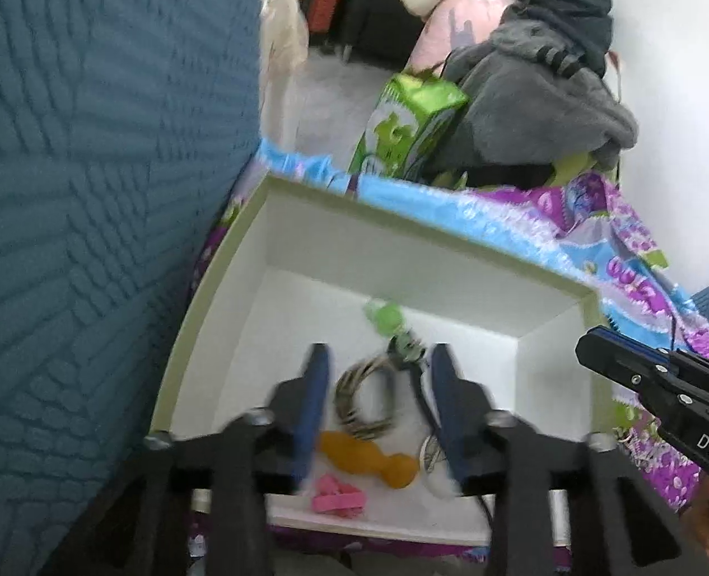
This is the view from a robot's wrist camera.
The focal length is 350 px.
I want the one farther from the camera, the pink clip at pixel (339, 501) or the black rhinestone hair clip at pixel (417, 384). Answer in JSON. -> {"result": "black rhinestone hair clip"}
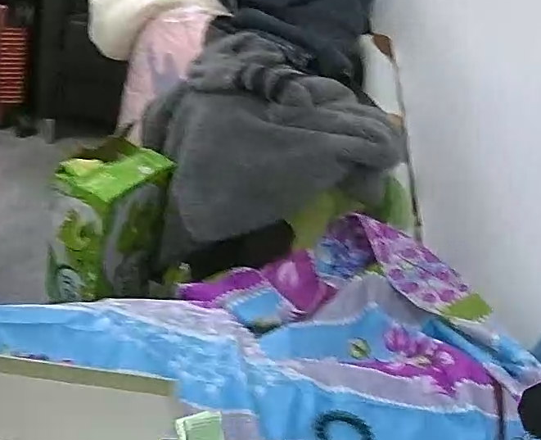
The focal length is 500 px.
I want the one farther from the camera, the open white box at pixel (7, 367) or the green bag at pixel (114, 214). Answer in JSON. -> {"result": "green bag"}
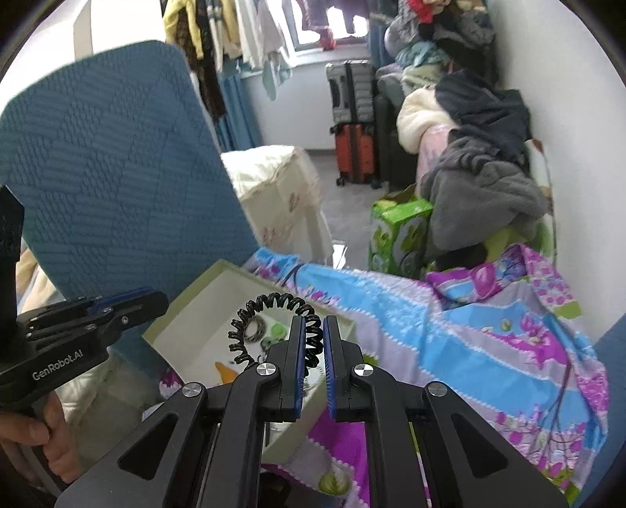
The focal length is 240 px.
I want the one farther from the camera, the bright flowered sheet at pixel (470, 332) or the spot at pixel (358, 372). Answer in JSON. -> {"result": "bright flowered sheet at pixel (470, 332)"}
